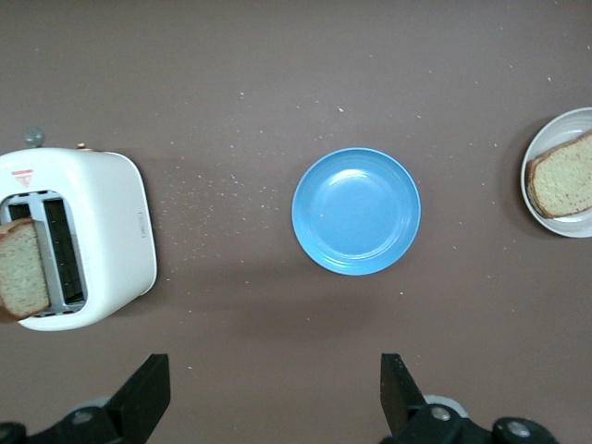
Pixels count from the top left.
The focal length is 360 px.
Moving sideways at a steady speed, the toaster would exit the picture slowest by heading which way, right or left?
Right.
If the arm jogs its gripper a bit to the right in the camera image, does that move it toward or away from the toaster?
Away from.
